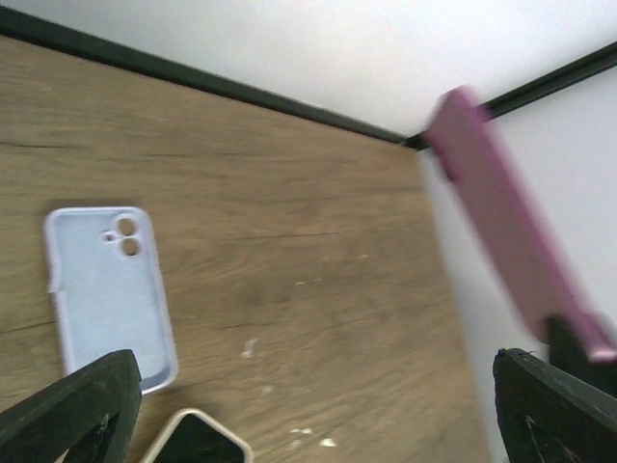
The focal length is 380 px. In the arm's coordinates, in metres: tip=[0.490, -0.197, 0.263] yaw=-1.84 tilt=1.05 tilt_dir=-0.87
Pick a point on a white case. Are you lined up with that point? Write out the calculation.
White case: at (108, 293)
Going straight down, the gripper lands at: (62, 378)
Error right in the image ≈ 0.019 m
Error up in the image ≈ 0.063 m
Image right, in the arm's axes = (cos(yaw), sin(yaw)) = (cos(-1.84), sin(-1.84)) = (-0.266, -0.964)
Image up, in the arm's axes = (-sin(yaw), cos(yaw)) = (0.964, -0.266)
Move = error right × image right + error up × image up = 0.019 × (-0.266, -0.964) + 0.063 × (0.964, -0.266) = (0.056, -0.035) m
New position = tip + move = (0.490, -0.197) + (0.056, -0.035) = (0.546, -0.232) m
Distance to move = √(0.056² + (-0.035)²) = 0.066 m
Lined up (within 0.02 m)? 0.066 ≥ 0.02, so no
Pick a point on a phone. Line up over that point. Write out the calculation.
Phone: at (191, 438)
Going straight down, the gripper lands at: (62, 378)
Error right in the image ≈ 0.092 m
Error up in the image ≈ -0.044 m
Image right, in the arm's axes = (cos(yaw), sin(yaw)) = (cos(-1.84), sin(-1.84)) = (-0.266, -0.964)
Image up, in the arm's axes = (-sin(yaw), cos(yaw)) = (0.964, -0.266)
Move = error right × image right + error up × image up = 0.092 × (-0.266, -0.964) + (-0.044) × (0.964, -0.266) = (-0.067, -0.077) m
New position = tip + move = (0.490, -0.197) + (-0.067, -0.077) = (0.423, -0.274) m
Distance to move = √((-0.067)² + (-0.077)²) = 0.102 m
Already lined up (within 0.02 m)? 0.102 ≥ 0.02, so no
